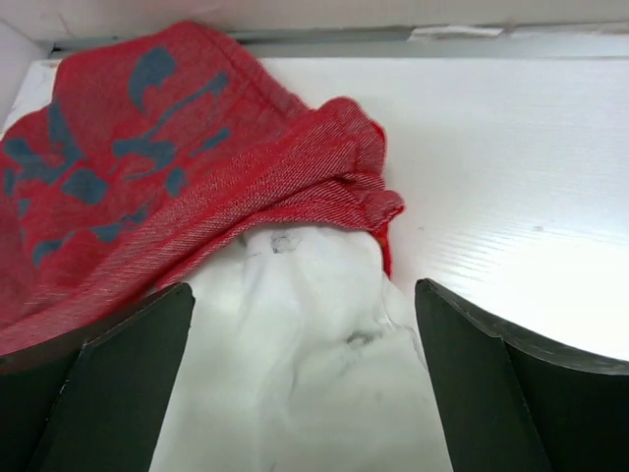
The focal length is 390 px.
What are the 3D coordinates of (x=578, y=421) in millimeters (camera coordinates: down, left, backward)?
(27, -39, -56)

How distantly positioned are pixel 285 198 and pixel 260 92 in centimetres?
20.6

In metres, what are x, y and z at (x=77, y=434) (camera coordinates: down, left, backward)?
(0.040, 0.048, -0.078)

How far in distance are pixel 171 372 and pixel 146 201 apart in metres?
0.303

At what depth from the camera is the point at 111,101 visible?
46.3 centimetres

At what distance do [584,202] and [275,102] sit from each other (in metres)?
0.278

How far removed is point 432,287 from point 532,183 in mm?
218

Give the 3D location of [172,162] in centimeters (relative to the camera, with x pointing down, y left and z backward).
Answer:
(-7.8, 14.7, -40.3)

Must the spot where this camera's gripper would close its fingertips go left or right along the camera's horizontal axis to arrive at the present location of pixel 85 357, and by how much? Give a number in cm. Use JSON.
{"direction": "left", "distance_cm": 4.3}

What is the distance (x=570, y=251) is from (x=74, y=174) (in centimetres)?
50.9

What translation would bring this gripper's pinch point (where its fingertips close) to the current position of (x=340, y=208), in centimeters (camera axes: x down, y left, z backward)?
(-3.6, -2.1, -8.5)

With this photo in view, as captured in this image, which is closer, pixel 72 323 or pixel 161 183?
pixel 72 323

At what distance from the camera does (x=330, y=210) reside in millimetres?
231

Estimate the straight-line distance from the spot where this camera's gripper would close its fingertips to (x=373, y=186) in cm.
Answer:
12.7

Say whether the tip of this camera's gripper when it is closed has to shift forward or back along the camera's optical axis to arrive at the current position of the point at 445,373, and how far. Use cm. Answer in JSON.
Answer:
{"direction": "back", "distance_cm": 3.4}

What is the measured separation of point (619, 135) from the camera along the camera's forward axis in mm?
286

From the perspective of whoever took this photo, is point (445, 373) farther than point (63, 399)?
Yes

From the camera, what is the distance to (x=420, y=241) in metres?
0.312

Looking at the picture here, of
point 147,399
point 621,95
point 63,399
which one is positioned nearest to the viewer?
point 63,399

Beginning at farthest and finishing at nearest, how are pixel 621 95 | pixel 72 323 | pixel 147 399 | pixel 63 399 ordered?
pixel 621 95
pixel 72 323
pixel 147 399
pixel 63 399

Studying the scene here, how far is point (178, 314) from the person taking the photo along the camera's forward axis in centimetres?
13.3

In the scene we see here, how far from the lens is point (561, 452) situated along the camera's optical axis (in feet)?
0.207

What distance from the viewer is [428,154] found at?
1.089 feet

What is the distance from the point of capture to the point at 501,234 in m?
0.290

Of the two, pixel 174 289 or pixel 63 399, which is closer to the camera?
pixel 63 399

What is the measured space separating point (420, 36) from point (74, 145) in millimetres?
418

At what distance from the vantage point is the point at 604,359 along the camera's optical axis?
0.238ft
